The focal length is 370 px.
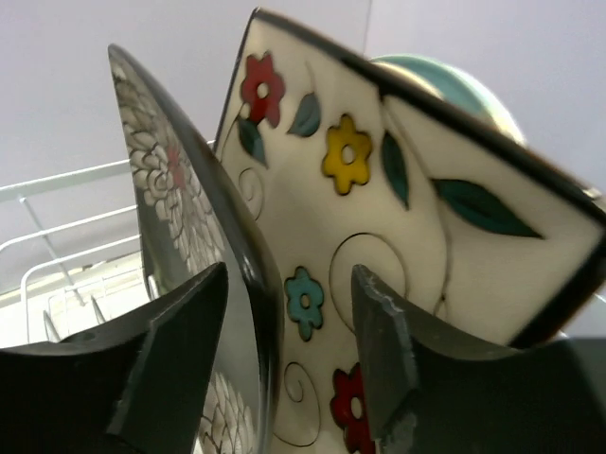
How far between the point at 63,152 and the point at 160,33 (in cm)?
12.9

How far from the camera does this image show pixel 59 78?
27.7cm

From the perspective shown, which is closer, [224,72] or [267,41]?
[267,41]

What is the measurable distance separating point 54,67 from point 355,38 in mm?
277

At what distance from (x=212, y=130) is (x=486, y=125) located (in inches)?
12.07

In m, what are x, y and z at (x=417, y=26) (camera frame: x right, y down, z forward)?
(0.103, -0.187, 0.333)

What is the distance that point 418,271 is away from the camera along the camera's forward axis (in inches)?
5.39

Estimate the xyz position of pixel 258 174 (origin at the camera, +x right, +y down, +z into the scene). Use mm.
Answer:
(-27, -35, 226)

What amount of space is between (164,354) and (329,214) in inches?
4.21

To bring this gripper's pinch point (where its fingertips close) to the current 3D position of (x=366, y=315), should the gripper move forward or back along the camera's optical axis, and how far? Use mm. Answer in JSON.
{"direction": "back", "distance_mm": 33}

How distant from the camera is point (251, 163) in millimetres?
230

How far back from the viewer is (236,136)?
0.24 metres

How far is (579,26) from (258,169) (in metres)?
0.22

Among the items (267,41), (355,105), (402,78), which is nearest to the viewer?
(402,78)

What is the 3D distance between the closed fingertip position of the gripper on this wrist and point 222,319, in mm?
31

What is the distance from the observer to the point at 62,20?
257 mm

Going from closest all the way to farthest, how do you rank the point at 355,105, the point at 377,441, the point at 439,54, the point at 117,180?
the point at 377,441 → the point at 355,105 → the point at 439,54 → the point at 117,180

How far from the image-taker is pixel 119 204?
366 mm

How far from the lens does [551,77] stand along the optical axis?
254 millimetres

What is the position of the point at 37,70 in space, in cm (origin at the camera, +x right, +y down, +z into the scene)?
(-19.4, -11.9, 26.8)

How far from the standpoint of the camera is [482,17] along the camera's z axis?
0.28 meters

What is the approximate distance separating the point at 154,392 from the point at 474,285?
97 millimetres

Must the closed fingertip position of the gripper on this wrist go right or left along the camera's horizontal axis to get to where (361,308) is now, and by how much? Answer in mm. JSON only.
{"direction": "right", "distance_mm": 26}

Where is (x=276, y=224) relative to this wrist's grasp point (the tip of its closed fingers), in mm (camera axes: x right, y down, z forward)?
(-9, -21, 65)

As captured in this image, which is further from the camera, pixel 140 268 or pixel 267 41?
pixel 140 268

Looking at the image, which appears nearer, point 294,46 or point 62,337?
point 294,46

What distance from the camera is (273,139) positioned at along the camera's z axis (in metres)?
0.21
